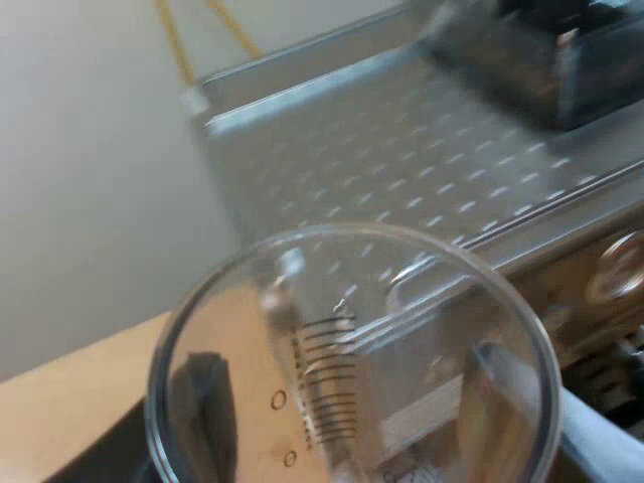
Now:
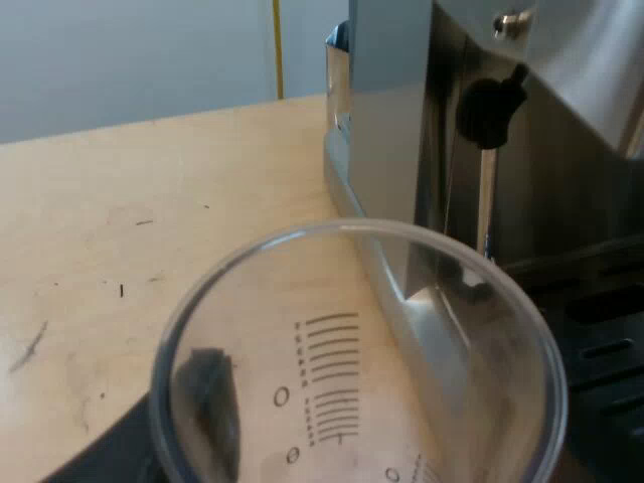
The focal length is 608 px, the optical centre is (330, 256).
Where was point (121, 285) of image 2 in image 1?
out of view
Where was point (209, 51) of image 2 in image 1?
[174, 212]
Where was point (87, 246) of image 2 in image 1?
hidden
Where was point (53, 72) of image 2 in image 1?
[48, 262]
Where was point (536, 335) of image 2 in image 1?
on the gripper
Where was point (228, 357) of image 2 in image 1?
moved
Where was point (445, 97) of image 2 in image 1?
hidden
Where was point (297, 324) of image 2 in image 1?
moved
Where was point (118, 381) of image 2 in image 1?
out of view
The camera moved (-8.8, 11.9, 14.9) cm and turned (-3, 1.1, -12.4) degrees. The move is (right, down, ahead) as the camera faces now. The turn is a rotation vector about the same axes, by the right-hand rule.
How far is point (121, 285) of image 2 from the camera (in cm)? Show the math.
In image 1: out of view, so can't triangulate
Depth ≈ 43.2 cm
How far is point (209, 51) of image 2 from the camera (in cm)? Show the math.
In image 1: (174, 212)
Lens distortion: small
With the camera's turn undone = (174, 212) rotated by (3, -1.1, 12.4) degrees = (177, 146)
Parallax in y = 146 - 51 = 95 px
Pixels from centre = 146 - 256 = -110 px
Depth = (focal length × move down - pixels from centre × move ahead) / parallax = (608 × 11.9 - (-110) × 14.9) / 95 = (7235.2 - (-1639)) / 95 = 8874.2 / 95 = 93.4 cm
